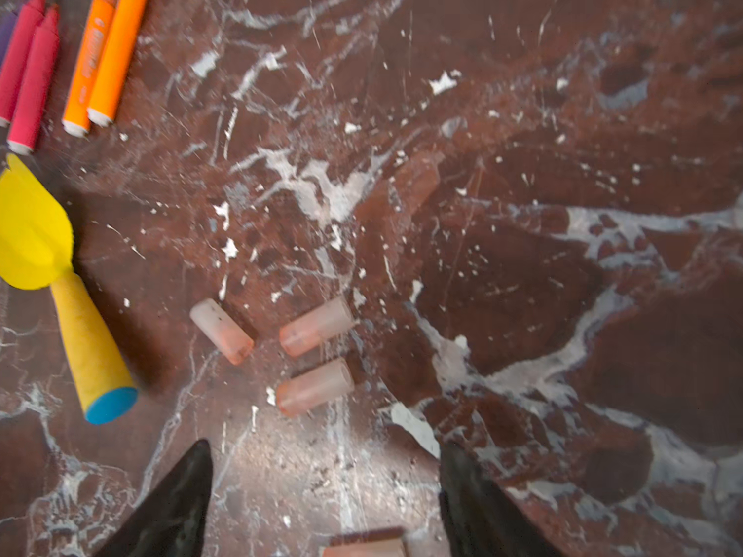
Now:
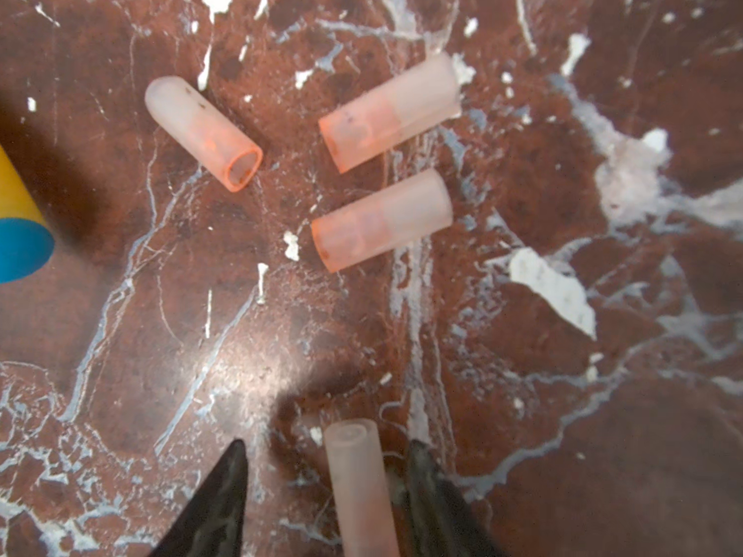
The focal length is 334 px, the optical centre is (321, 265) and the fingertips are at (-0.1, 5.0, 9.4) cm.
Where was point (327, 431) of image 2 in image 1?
[293, 519]
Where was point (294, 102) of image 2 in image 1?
[271, 310]
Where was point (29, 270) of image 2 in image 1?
[124, 411]
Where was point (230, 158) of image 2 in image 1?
[235, 349]
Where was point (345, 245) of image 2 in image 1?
[295, 404]
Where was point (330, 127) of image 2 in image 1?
[285, 336]
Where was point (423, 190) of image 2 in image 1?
[334, 373]
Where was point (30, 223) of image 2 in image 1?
[129, 388]
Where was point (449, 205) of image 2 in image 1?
[351, 381]
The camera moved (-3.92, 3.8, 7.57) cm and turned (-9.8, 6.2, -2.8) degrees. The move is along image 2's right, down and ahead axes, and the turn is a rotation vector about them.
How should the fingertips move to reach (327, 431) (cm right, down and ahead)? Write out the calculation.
Match in image 1: (293, 519)
Lens distortion: small
Without the rotation = (293, 519) rotated by (9.8, -6.2, 2.8) degrees = (251, 439)
Parallax in x = 251 - 327 = -76 px
Pixels from centre = 251 - 321 = -70 px
Depth = (focal length * move right - pixels from centre * move ahead) / parallax = (334 * (-3.92) - (-70) * 7.57) / (-76) = (-1309.28 - (-529.9)) / (-76) = -779.38 / (-76) = 10.3 cm
Right of the camera ≈ 0.2 cm
Down from the camera ≈ 4.8 cm
From the fingertips = (right, down, depth) - fingertips = (0.2, 4.8, 10.3) - (-0.1, 5.0, 9.4) = (0.3, -0.2, 0.9) cm
Between the fingers? maybe
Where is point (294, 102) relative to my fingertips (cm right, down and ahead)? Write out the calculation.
Match in image 1: (271, 310)
Lens distortion: small, but non-square pixels can throw off triangulation
Depth by eye ≈ 10.5 cm
Right of the camera ≈ -0.9 cm
Down from the camera ≈ -4.8 cm
From the fingertips = (right, down, depth) - fingertips = (-0.9, -4.8, 10.5) - (-0.1, 5.0, 9.4) = (-0.8, -9.8, 1.1) cm
Between the fingers? no
